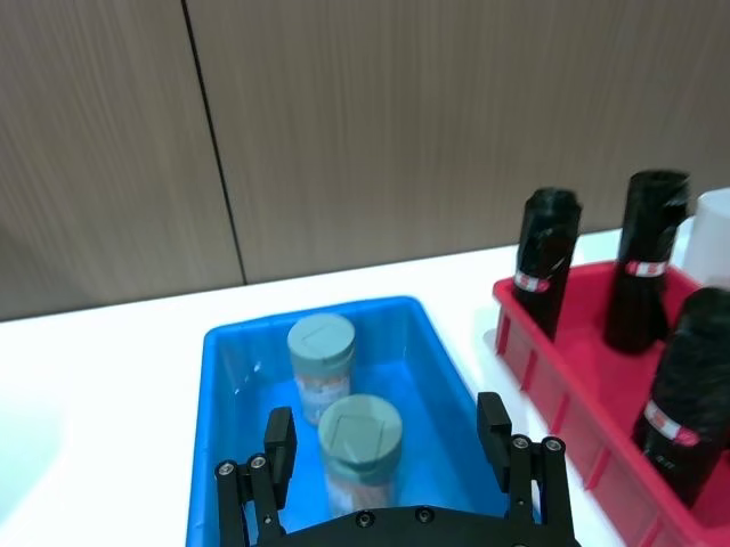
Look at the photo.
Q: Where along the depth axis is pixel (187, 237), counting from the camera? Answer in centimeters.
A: 48.6 centimeters
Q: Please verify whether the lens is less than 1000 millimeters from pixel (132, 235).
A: Yes
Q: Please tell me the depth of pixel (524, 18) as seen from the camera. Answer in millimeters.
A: 453 millimeters
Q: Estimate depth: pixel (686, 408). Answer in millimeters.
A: 227 millimeters
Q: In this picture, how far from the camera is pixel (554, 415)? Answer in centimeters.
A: 33.1 centimeters
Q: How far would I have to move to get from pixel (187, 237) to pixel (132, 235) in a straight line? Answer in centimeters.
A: 5.4 centimeters
